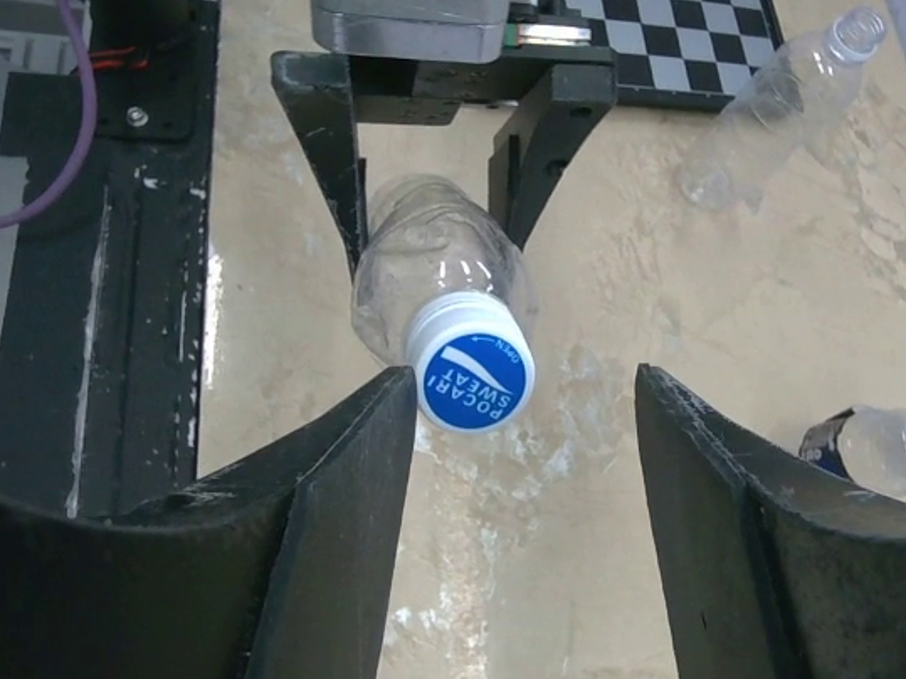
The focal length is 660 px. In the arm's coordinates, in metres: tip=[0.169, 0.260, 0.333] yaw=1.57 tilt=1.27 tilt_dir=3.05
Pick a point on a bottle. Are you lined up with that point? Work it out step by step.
Bottle: pixel (444, 296)
Spot straight below the gripper: (518, 384)
Offset right in the picture ≈ -0.017 m
Offset up in the picture ≈ 0.024 m
Picture right, in the arm's axes = (cos(yaw), sin(yaw)) = (cos(1.57), sin(1.57)) = (0.001, 1.000)
Picture up, in the arm's axes = (-sin(yaw), cos(yaw)) = (-1.000, 0.001)
Move = offset right * picture right + offset up * picture up = -0.017 * (0.001, 1.000) + 0.024 * (-1.000, 0.001) = (-0.024, -0.017) m
Goal = tip + move = (0.169, 0.260) + (-0.024, -0.017) = (0.145, 0.243) m
Length of the move = sqrt((-0.024)^2 + (-0.017)^2) = 0.029 m
Lined up (within 0.02 m)? 0.029 >= 0.02, so no
